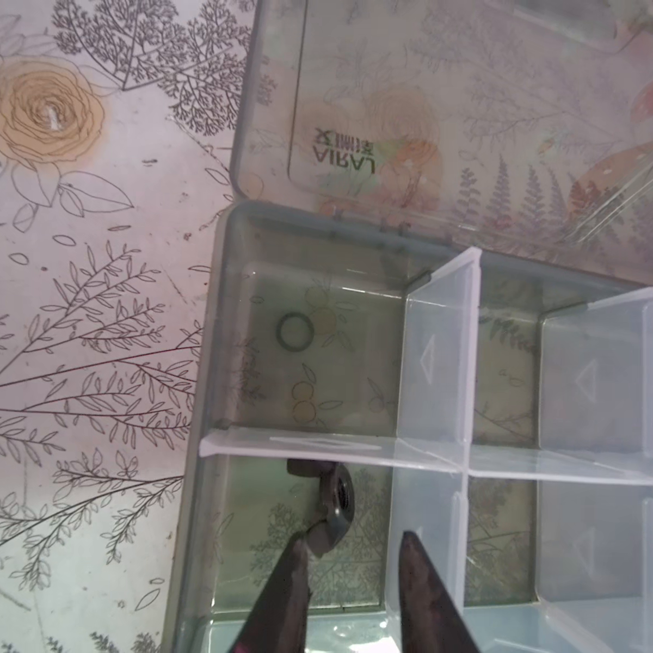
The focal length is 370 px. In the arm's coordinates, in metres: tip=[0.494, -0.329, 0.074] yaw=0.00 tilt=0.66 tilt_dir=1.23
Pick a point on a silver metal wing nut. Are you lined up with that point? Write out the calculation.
Silver metal wing nut: at (337, 501)
Going straight down, the gripper lands at: (322, 507)
Offset right in the picture ≈ 0.005 m
Offset up in the picture ≈ 0.002 m
Picture right, in the arm's axes = (cos(yaw), sin(yaw)) = (cos(0.00), sin(0.00)) = (1.000, 0.000)
Picture up, in the arm's axes = (-sin(yaw), cos(yaw)) = (0.000, 1.000)
Move = offset right × picture right + offset up × picture up = 0.005 × (1.000, 0.000) + 0.002 × (0.000, 1.000) = (0.005, 0.002) m
Target = tip + move = (0.494, -0.329) + (0.005, 0.002) = (0.499, -0.327) m
Distance to move = √(0.005² + 0.002²) = 0.005 m
Lined up (within 0.02 m)? 0.005 < 0.02, so yes
